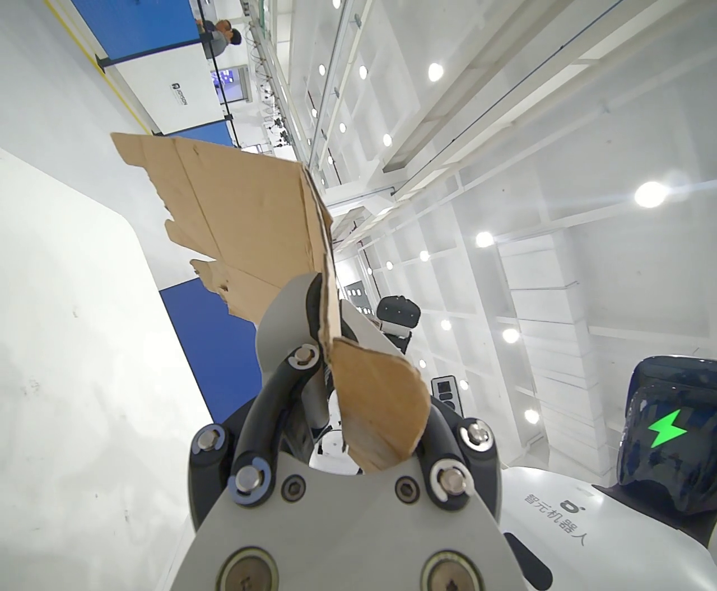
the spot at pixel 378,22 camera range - 379 cm.
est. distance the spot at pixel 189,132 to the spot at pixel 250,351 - 421 cm.
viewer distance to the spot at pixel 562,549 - 24 cm.
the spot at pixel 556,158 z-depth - 272 cm.
